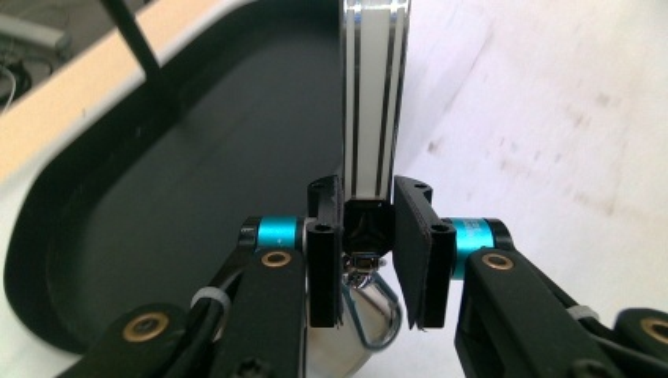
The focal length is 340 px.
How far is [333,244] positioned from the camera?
0.237 ft

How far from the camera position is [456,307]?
0.189 m

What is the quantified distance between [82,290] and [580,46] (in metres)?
0.413

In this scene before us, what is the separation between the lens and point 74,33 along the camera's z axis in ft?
3.966

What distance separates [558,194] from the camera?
22.4cm

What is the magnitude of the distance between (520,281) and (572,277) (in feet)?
0.586

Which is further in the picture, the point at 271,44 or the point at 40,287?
the point at 271,44

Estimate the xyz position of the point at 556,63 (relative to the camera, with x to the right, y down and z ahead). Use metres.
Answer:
(0.188, -0.104, 0.284)

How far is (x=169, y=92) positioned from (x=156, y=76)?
1.6cm

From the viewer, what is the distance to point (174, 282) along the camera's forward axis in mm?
195

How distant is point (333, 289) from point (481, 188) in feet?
0.602

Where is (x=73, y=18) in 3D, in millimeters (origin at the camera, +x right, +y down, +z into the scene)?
(-957, -629, 1250)

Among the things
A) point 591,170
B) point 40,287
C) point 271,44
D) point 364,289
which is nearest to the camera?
point 364,289

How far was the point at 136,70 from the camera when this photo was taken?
0.303m

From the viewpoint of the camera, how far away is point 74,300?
189 mm

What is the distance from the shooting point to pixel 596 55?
0.288 meters

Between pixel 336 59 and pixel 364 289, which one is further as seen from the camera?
pixel 336 59

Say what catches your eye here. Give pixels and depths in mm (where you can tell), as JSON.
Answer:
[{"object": "tray", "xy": [159, 196], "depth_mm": 223}, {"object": "clasp", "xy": [363, 266], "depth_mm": 97}, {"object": "striped strap", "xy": [374, 103], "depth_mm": 79}, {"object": "ring", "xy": [371, 315]}]
